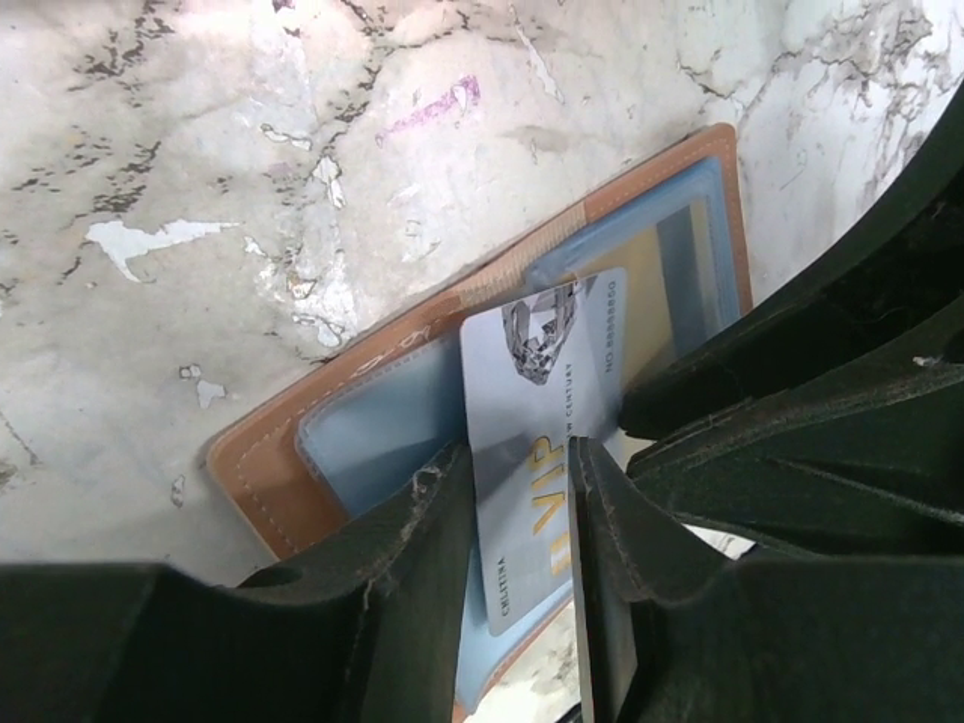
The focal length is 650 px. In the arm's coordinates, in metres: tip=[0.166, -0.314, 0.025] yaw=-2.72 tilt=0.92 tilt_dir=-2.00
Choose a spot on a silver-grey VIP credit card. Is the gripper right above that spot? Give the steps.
Silver-grey VIP credit card: at (544, 378)
Going straight down, the gripper lands at: (497, 439)
Error right in the image ≈ 0.015 m
Error up in the image ≈ 0.012 m
Image right, in the arm's axes = (cos(yaw), sin(yaw)) = (cos(-2.72), sin(-2.72)) = (-0.912, -0.409)
Image up, in the arm's axes = (-sin(yaw), cos(yaw)) = (0.409, -0.912)
Move = error right × image right + error up × image up = 0.015 × (-0.912, -0.409) + 0.012 × (0.409, -0.912) = (-0.009, -0.017) m
Target = tip + move = (0.166, -0.314) + (-0.009, -0.017) = (0.157, -0.331) m
Length of the move = √((-0.009)² + (-0.017)²) = 0.019 m
Lined up (within 0.02 m)? 0.019 < 0.02, so yes
